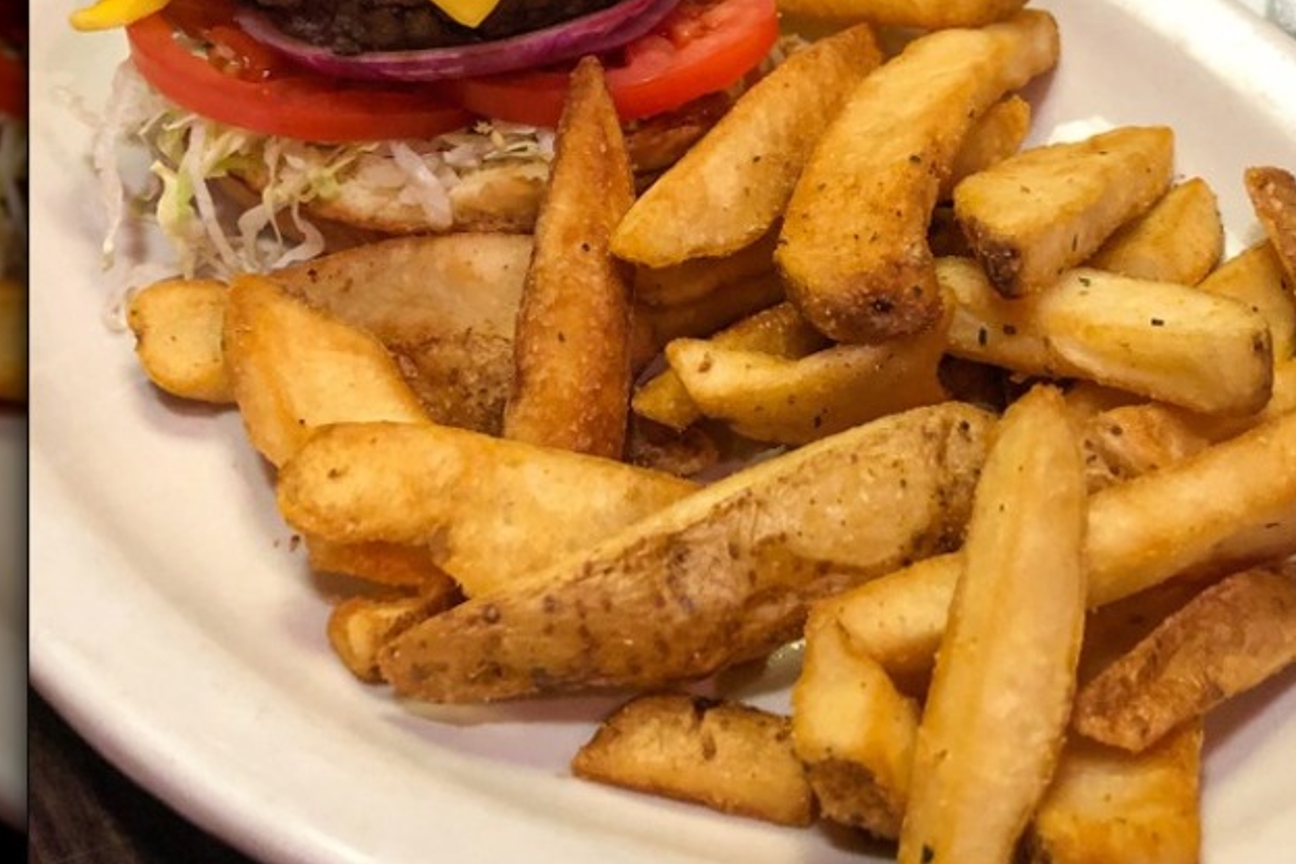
For this image, determine the depth of the point at column 443, row 389. Report lengths in cm. Format: JSON
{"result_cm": 39.6}
The point at column 418, row 113 or the point at column 821, row 530: which one is farther away from the camera? Format: JSON
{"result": "point at column 418, row 113"}
How far from the point at column 821, row 530 is the thick-cut potato wedge at column 711, row 570? Report lengths in cm. Format: JSON
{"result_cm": 1.7}
The point at column 1051, row 638 is how far from the camera? Report lengths in cm. Format: JSON
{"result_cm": 31.7}
